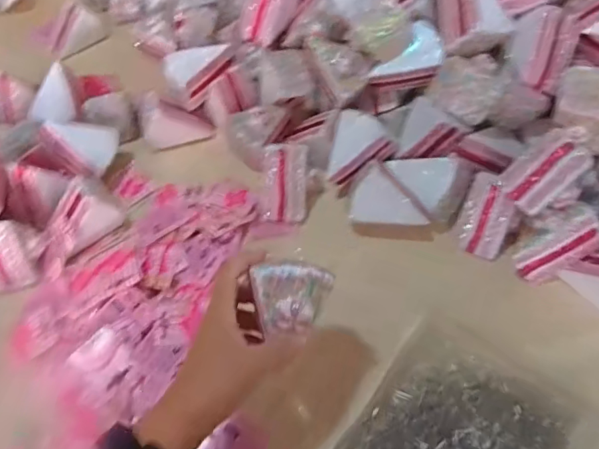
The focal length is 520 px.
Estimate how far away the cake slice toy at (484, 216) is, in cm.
57.4
